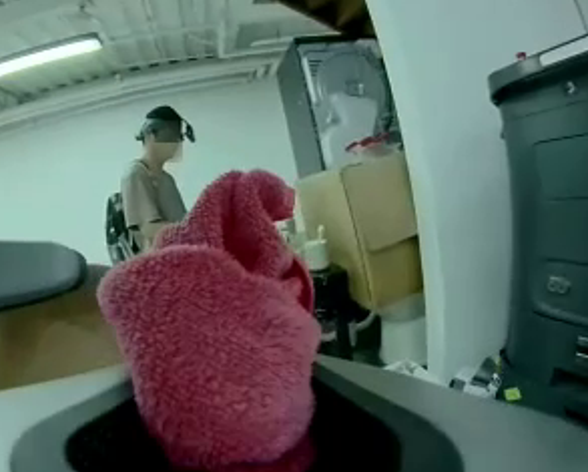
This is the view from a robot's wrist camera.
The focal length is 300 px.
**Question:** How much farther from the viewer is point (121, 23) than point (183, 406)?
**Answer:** Point (121, 23) is 1.99 metres farther back.

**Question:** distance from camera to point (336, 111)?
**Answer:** The depth is 1.64 metres.

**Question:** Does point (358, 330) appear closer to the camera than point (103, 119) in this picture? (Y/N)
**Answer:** Y.

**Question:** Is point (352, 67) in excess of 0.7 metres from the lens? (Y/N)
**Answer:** Y.

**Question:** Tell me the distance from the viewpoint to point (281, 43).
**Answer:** I'd estimate 2.76 metres.

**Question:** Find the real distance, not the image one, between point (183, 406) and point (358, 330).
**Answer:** roughly 1.74 metres

